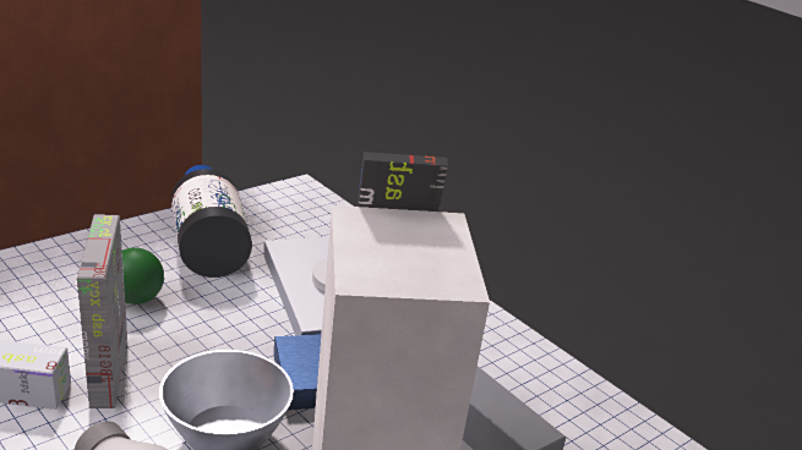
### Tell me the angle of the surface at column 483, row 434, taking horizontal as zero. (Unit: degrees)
90

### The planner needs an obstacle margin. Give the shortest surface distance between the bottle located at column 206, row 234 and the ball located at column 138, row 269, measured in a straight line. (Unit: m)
0.02

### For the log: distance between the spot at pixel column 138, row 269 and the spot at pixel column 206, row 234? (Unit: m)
0.07

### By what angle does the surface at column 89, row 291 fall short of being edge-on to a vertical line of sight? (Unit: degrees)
0

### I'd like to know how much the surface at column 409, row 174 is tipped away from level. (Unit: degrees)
77

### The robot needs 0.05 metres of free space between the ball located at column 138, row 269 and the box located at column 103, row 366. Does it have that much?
no

